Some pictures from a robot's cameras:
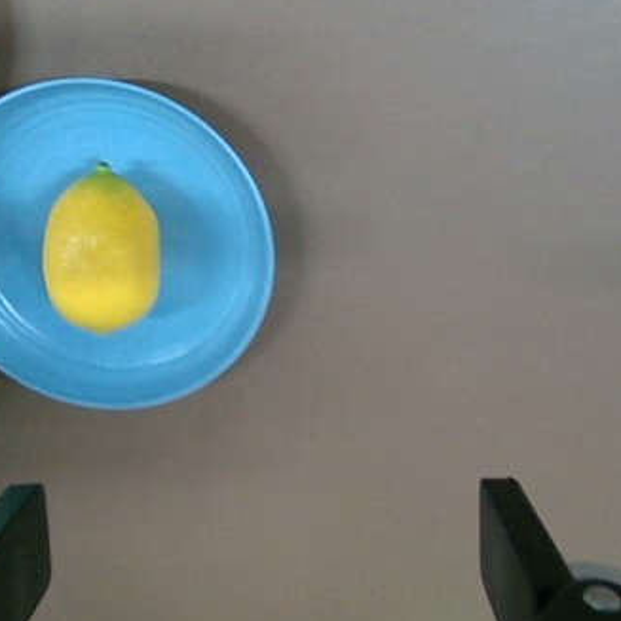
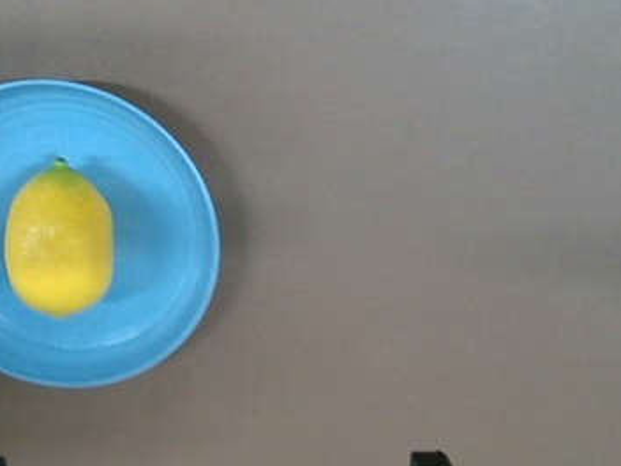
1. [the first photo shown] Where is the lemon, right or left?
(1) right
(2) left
(2) left
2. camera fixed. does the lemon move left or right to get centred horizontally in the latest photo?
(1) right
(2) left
(1) right
